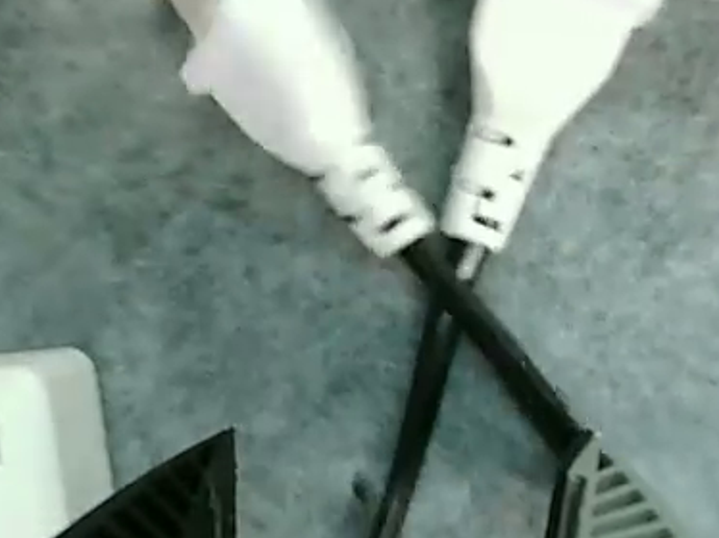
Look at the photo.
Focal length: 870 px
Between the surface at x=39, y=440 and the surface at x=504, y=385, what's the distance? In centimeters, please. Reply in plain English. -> The 3D distance between the surface at x=39, y=440 and the surface at x=504, y=385 comes to 6.6 centimeters.
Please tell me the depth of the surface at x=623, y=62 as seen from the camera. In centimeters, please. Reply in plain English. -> In this image, the depth of the surface at x=623, y=62 is roughly 12.2 centimeters.
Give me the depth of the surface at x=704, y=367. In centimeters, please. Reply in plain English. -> The depth of the surface at x=704, y=367 is 12.4 centimeters.
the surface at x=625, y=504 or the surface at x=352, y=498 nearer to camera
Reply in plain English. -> Of the surface at x=625, y=504 and the surface at x=352, y=498, the shallower in depth is the surface at x=625, y=504.
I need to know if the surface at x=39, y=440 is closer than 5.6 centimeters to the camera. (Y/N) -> N
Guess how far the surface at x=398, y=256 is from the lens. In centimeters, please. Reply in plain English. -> The camera is separated from the surface at x=398, y=256 by 12.8 centimeters.
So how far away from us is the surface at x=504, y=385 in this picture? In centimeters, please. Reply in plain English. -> The surface at x=504, y=385 is at a depth of 12.4 centimeters.
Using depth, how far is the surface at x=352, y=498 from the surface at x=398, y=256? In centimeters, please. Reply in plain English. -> The 3D distance between the surface at x=352, y=498 and the surface at x=398, y=256 comes to 3.9 centimeters.
